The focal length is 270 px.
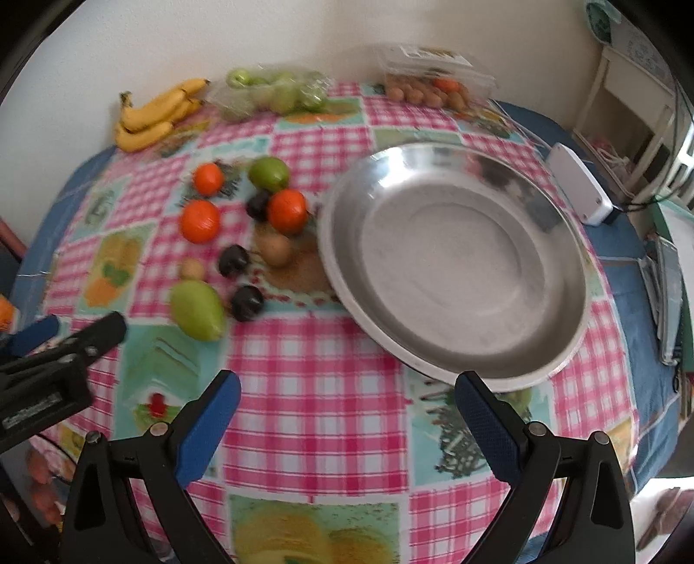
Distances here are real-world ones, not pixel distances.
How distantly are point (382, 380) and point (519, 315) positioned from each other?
125 mm

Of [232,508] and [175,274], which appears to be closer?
[232,508]

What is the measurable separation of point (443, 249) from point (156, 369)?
26.1cm

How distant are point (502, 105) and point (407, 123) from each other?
0.29 metres

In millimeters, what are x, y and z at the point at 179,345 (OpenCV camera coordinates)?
(-133, 38, 182)

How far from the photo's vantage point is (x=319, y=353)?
0.18 meters

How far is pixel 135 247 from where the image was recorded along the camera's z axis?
0.754ft

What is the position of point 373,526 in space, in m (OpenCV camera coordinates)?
(0.018, 0.145, 0.123)

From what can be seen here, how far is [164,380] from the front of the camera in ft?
0.55

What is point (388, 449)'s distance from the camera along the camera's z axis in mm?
149

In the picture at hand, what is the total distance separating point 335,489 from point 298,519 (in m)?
0.04

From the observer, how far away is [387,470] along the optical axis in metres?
0.14

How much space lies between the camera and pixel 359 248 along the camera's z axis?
209 millimetres

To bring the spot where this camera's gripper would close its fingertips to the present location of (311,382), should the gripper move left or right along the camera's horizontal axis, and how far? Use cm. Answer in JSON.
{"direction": "left", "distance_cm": 2.4}

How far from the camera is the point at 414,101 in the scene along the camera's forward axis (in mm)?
323

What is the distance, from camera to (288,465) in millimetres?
145

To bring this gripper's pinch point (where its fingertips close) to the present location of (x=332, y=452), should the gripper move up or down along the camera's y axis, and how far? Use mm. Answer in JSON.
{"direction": "down", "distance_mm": 61}

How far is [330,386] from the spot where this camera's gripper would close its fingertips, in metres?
0.05

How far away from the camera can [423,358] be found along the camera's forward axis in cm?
14.8

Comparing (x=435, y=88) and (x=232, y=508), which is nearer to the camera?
(x=232, y=508)

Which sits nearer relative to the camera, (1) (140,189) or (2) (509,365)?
(2) (509,365)

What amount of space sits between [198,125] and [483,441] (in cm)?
54.0

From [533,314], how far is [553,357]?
54 millimetres

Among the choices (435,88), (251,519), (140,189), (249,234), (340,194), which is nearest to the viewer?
(251,519)

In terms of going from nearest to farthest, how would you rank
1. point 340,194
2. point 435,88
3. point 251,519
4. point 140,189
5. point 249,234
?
point 251,519
point 340,194
point 249,234
point 140,189
point 435,88

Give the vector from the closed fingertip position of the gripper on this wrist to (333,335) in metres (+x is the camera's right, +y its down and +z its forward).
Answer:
(-0.009, -0.011, 0.055)

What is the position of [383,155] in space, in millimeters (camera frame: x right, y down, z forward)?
(35, -133, 220)
